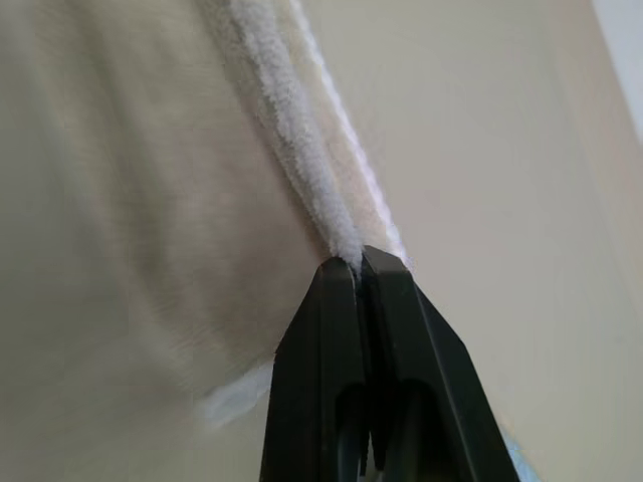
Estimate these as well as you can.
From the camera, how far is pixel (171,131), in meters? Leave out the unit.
0.112
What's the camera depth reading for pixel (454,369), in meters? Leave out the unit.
0.062
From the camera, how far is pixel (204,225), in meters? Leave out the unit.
0.104
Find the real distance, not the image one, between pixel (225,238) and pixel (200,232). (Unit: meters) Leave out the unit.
0.007
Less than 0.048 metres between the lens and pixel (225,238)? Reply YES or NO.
NO
